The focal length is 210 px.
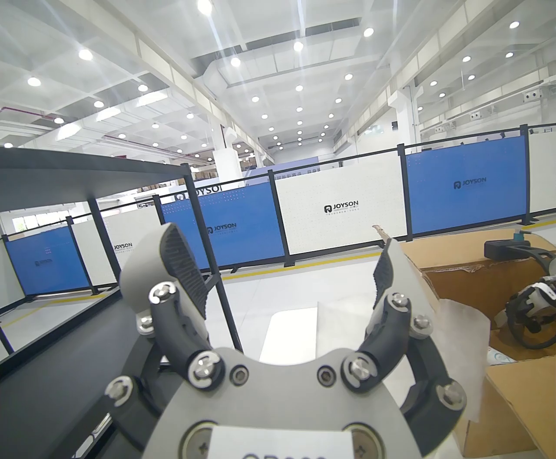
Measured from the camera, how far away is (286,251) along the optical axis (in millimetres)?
2580

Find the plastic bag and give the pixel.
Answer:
(460, 331)

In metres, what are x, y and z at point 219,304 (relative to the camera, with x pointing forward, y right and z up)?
(1.957, -0.609, -0.712)

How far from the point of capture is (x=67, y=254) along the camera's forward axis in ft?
9.000

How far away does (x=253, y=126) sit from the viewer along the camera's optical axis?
267.45 inches

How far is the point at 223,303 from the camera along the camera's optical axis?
2.278ft

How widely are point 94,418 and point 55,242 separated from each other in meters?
3.842

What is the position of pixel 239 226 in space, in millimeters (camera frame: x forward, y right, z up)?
(2552, -544, 45)

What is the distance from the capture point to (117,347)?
15.54 inches

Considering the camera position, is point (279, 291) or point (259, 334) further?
point (279, 291)

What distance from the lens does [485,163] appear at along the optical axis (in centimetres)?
221.1

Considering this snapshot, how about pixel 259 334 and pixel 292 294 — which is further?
pixel 292 294

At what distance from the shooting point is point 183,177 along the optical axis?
0.611m

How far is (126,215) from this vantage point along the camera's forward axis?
2.587 meters

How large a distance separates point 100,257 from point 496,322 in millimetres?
3759

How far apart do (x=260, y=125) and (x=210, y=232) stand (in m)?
5.452

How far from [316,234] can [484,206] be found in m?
2.011

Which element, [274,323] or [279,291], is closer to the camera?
[274,323]
